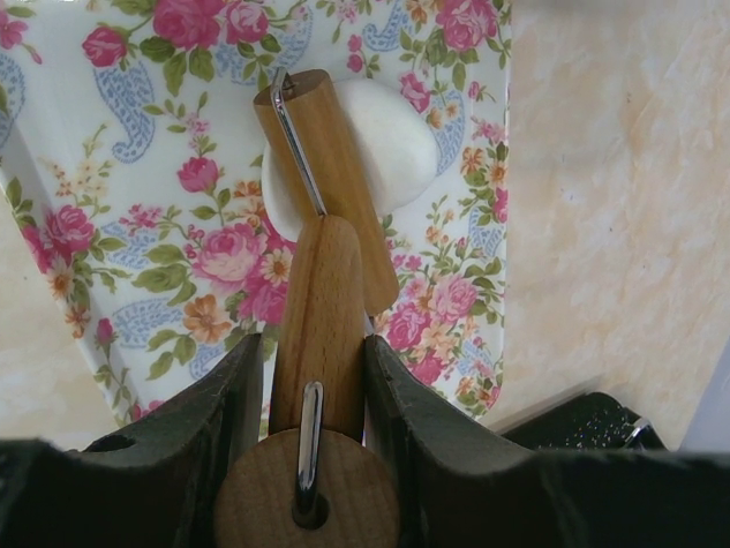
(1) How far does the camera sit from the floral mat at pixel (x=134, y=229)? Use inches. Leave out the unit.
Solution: 7
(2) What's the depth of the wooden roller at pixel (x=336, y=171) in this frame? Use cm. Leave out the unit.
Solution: 18
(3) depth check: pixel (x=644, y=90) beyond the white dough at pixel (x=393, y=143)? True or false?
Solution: true
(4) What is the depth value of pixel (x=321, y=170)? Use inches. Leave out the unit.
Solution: 7
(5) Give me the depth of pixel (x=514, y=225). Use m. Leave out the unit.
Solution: 0.30
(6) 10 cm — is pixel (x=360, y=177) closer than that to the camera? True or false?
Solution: false
